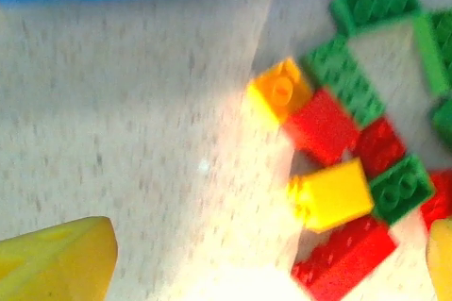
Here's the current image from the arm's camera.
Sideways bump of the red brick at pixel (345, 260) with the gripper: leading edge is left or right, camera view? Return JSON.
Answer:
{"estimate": "right"}
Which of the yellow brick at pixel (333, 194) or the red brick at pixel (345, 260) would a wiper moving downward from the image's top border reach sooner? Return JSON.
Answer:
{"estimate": "the yellow brick"}
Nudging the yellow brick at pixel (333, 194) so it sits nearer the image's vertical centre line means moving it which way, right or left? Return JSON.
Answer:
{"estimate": "left"}
